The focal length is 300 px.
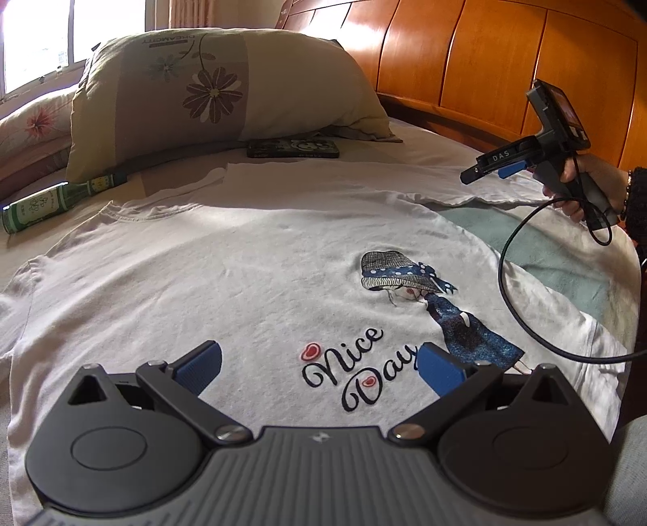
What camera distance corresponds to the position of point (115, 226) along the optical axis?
0.994 feet

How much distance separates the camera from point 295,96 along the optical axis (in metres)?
0.496

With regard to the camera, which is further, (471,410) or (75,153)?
(75,153)

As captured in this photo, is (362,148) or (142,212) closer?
(142,212)

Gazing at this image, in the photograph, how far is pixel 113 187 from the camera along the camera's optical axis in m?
0.393

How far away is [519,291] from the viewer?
242 millimetres

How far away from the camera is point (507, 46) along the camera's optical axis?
479 mm

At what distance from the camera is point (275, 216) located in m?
0.313

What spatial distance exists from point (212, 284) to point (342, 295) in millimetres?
104

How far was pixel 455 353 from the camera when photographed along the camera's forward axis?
191 millimetres

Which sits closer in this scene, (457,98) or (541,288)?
(541,288)

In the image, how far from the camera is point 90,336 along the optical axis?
0.179 meters

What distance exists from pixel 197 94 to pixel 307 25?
107.2cm

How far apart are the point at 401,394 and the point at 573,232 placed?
0.398 metres

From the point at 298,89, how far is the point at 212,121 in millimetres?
173

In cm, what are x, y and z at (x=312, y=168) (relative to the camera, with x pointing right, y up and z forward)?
(-1.1, 15.3, 42.7)

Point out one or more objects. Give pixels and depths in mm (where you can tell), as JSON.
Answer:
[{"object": "wooden headboard", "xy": [485, 61], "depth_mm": 544}, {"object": "flowered pillow", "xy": [210, 89], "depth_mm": 428}, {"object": "white T-shirt", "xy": [227, 283], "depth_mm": 231}, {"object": "green bottle", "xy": [49, 202]}]

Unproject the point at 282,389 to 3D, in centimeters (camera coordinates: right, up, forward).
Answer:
(-2.2, -6.8, 16.5)
